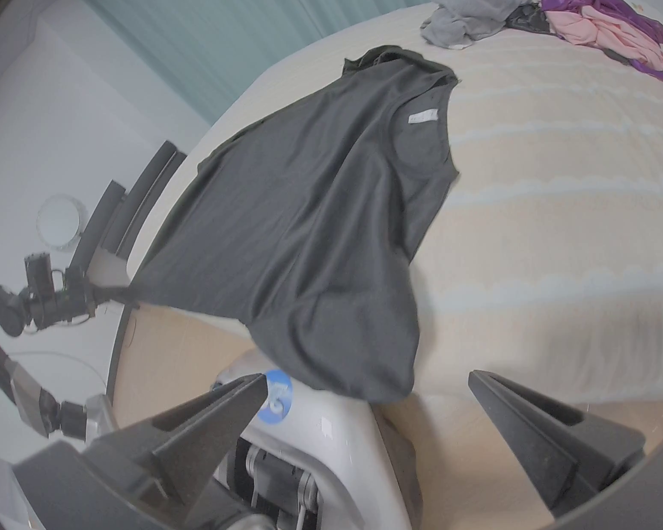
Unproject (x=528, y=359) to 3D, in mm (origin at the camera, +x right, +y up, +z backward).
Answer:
(110, -54, -89)

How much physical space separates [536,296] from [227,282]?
0.945ft

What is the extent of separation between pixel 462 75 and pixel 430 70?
43 millimetres

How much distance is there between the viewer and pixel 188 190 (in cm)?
45.4

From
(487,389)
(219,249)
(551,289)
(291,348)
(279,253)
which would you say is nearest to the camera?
(487,389)

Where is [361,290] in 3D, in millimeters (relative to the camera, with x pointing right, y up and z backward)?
(21, -18, -156)

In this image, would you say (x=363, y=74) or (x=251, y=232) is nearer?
(x=251, y=232)

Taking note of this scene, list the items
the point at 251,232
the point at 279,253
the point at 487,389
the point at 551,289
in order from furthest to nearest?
the point at 251,232
the point at 279,253
the point at 551,289
the point at 487,389

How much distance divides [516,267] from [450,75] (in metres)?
0.259

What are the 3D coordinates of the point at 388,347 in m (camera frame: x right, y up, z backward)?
(0.035, -0.052, -0.131)

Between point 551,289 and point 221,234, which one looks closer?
point 551,289

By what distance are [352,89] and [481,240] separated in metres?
0.330

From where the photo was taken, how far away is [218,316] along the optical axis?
0.246m

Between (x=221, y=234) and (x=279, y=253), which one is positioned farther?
(x=221, y=234)

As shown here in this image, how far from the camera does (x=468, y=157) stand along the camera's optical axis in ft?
0.507

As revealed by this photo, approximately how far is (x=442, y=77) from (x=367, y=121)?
0.382 ft

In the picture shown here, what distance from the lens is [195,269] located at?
314 mm

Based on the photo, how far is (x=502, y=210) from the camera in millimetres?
123

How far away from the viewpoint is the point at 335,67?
0.431m

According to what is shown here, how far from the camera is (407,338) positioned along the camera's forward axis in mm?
126

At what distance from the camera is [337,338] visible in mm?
150

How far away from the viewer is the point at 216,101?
1832 mm

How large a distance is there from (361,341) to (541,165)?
19.3cm
